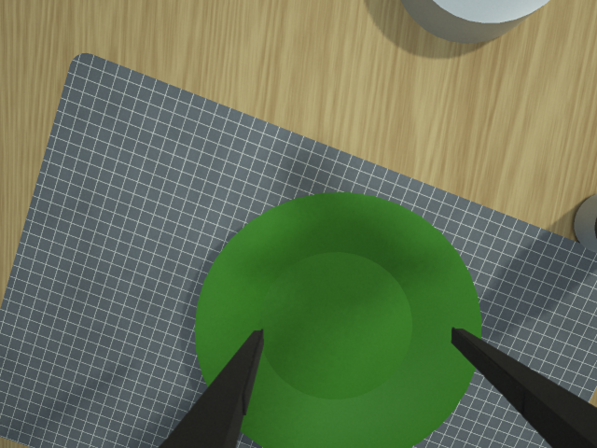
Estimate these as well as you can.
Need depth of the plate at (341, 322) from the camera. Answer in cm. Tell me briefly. The plate at (341, 322) sits 21.6 centimetres from the camera.
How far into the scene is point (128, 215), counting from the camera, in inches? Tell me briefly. From where the picture was taken, point (128, 215) is about 8.4 inches away.
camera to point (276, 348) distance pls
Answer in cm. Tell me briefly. Looking through the camera, point (276, 348) is about 21.8 centimetres away.
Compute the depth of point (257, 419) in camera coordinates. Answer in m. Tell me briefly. The depth of point (257, 419) is 0.213 metres.
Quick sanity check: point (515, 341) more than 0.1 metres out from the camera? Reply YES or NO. YES
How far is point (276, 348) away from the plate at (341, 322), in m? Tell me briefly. Going straight from point (276, 348) to the plate at (341, 322) covers 0.051 metres.
